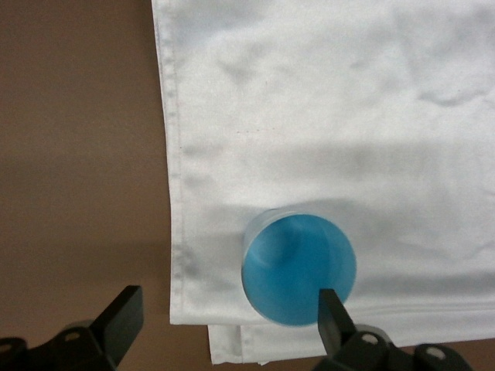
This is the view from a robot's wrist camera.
The blue cup lies roughly 12 cm from the fingertips.
